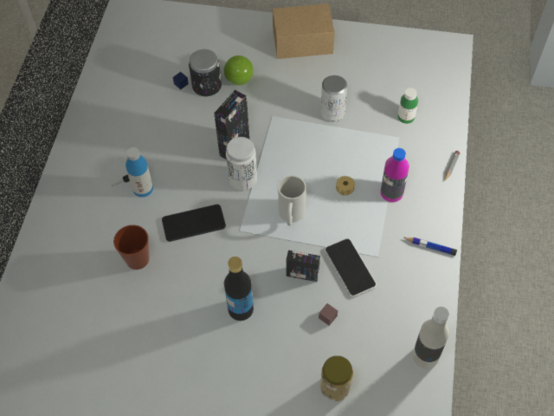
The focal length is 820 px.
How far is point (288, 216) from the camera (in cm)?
194.9
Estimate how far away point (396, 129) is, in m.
2.185
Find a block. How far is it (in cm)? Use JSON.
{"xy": [180, 81], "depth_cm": 224.8}
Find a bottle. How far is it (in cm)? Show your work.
Pixel: (238, 290)
Opposite edges: (225, 289), (251, 287)
Span in the image = sqrt((251 - 225)**2 + (289 - 287)**2) = 26 px
Real span ~ 5.7 cm
Distance = focal length * real span / span in the image = 820 * 5.7 / 26 = 179.8 cm
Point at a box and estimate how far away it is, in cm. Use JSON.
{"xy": [231, 120], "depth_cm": 201.7}
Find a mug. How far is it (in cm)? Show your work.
Pixel: (292, 205)
Opposite edges: (292, 175), (292, 222)
Span in the image = 222 - 175 = 47 px
Real span ~ 11.7 cm
Distance = focal length * real span / span in the image = 820 * 11.7 / 47 = 204.1 cm
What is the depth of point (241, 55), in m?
2.245
